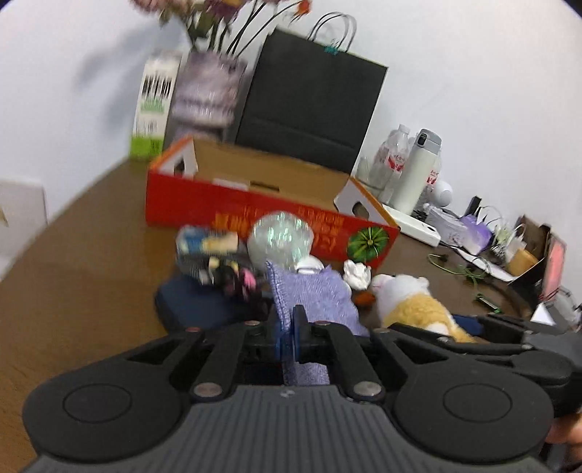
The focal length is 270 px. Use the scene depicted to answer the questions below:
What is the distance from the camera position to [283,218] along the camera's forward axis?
276mm

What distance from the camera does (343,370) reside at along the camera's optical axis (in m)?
0.066

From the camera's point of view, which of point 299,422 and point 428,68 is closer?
point 299,422

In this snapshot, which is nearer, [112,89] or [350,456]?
[350,456]

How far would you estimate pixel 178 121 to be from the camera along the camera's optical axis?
0.472m

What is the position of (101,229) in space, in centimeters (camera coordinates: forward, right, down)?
(26.6, -22.1, -1.6)

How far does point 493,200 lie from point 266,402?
1.118m

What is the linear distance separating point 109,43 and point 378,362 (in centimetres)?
77.9

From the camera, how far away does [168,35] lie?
0.446m

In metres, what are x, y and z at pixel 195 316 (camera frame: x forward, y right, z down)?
(0.177, -0.065, 0.051)

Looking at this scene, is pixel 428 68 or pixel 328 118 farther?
pixel 428 68

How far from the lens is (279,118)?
19.69 inches

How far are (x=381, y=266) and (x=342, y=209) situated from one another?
0.162 meters

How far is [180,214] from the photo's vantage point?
301 millimetres

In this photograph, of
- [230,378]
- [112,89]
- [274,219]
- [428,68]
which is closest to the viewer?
[230,378]

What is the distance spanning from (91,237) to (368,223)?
13.14 inches

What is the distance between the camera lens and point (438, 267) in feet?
1.532

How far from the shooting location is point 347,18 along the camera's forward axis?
18.81 inches

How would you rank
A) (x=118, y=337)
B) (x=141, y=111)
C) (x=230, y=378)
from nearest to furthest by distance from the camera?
(x=230, y=378)
(x=118, y=337)
(x=141, y=111)

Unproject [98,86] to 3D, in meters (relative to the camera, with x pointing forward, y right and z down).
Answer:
(0.464, -0.472, -0.390)

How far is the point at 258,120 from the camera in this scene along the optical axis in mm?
494

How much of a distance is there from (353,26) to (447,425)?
73.2cm

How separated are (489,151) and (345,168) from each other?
2.004ft
